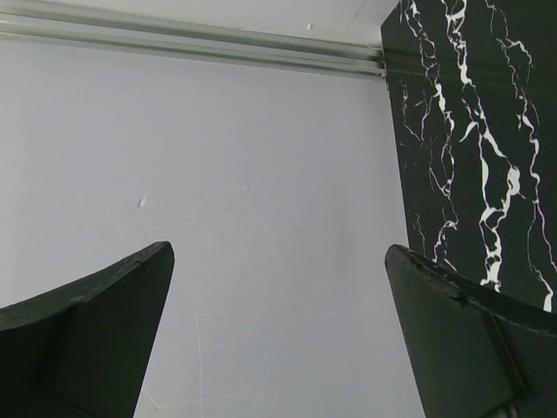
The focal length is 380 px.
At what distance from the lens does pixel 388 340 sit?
0.440m

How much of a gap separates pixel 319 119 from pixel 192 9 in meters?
0.195

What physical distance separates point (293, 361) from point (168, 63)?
367mm

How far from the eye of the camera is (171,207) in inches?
16.23

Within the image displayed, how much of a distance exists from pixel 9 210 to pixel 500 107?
17.73 inches

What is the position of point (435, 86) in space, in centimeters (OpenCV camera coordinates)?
(15.2, -11.9, 36.1)

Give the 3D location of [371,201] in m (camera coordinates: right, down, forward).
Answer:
(0.116, -0.010, 0.474)

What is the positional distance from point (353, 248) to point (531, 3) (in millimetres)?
288

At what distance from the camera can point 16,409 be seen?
0.218 feet

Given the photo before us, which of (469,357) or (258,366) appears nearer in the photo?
(469,357)

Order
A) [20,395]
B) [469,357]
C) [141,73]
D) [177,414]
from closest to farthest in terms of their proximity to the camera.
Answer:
[20,395] < [469,357] < [177,414] < [141,73]

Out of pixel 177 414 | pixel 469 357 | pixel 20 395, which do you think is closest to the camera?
pixel 20 395

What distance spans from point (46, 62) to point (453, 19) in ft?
1.371

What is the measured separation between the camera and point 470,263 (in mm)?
317

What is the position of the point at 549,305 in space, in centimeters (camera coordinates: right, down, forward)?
(18.0, 6.4, 24.8)

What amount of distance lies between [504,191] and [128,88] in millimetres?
390

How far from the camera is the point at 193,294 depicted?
0.399 metres

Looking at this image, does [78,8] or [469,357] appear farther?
[78,8]

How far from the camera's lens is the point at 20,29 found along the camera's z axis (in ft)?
1.303

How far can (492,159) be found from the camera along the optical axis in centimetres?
29.5

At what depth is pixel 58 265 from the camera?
0.373 meters

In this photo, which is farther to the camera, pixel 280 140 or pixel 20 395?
pixel 280 140

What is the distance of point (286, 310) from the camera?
0.421 m
